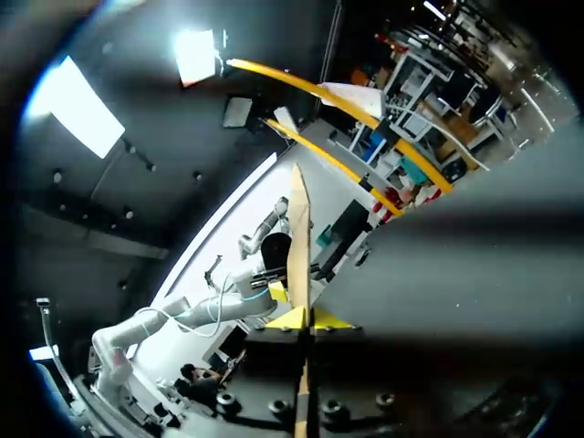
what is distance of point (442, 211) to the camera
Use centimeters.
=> About 34.2 cm.
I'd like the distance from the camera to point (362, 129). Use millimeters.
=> About 2579 mm.
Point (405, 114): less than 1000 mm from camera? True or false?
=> False.
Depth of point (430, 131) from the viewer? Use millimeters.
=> About 1961 mm.
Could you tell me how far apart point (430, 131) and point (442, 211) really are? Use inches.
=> About 101.1 in.
